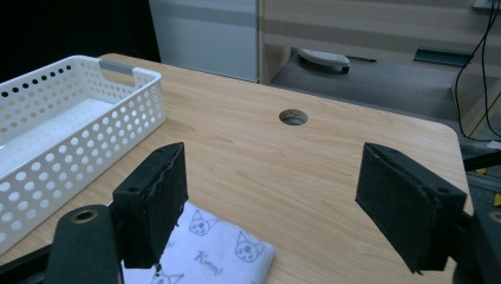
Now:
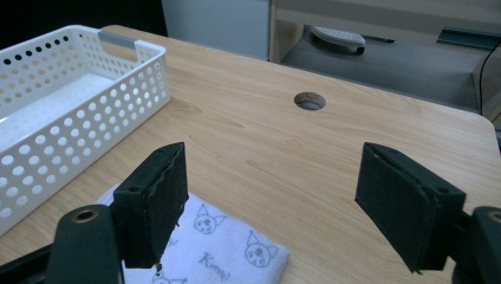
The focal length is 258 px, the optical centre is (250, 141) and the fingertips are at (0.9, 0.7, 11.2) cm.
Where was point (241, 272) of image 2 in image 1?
[232, 266]
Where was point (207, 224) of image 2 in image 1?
[201, 227]
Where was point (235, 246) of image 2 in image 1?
[227, 245]
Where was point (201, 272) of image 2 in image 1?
[196, 268]
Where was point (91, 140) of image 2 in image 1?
[94, 157]
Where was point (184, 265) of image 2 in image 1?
[181, 263]
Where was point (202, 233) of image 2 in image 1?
[197, 235]
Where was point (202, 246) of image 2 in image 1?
[197, 246]
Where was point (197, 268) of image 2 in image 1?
[193, 264]
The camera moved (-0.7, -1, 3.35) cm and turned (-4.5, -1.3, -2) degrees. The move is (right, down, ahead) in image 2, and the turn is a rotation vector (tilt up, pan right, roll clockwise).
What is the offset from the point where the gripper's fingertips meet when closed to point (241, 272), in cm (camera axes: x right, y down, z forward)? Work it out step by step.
In image 1: (232, 266)
Lens distortion: small
With the camera's turn undone = (232, 266) rotated by (4.5, 1.3, 2) degrees = (235, 241)
Shift in y = 241 - 272 = -31 px
Pixels from centre = 241 - 141 = 100 px
Depth = (focal length * move down - pixels from centre * move ahead) / shift = (258 * (-1) - 100 * 3.35) / (-31) = (-258 - 335) / (-31) = -593 / (-31) = 19.1 cm
Right of the camera = (x - centre x) * depth / focal length = (241 - 250) * 19.1 / 258 = -0.7 cm
Down from the camera = (y - centre y) * depth / focal length = (272 - 141) * 19.1 / 258 = 9.7 cm
Offset = (right, down, depth) - fingertips = (-0.7, 9.7, 19.1) - (0.9, 0.7, 11.2) = (-1.6, 9.0, 7.9) cm
If I closed now, would that point be between the fingertips? no
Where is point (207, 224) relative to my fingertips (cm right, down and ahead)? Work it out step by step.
In image 1: (201, 227)
Lens distortion: small
With the camera's turn undone = (201, 227) rotated by (4.5, 1.3, 2) degrees = (206, 203)
Shift in y = 203 - 224 = -21 px
Pixels from centre = 203 - 141 = 62 px
Depth = (focal length * move down - pixels from centre * move ahead) / shift = (258 * (-1) - 62 * 3.35) / (-21) = (-258 - 207.7) / (-21) = -465.7 / (-21) = 22.2 cm
Right of the camera = (x - centre x) * depth / focal length = (207 - 250) * 22.2 / 258 = -3.7 cm
Down from the camera = (y - centre y) * depth / focal length = (224 - 141) * 22.2 / 258 = 7.1 cm
Offset = (right, down, depth) - fingertips = (-3.7, 7.1, 22.2) - (0.9, 0.7, 11.2) = (-4.6, 6.4, 11.0) cm
If I closed now, would that point be between the fingertips? no
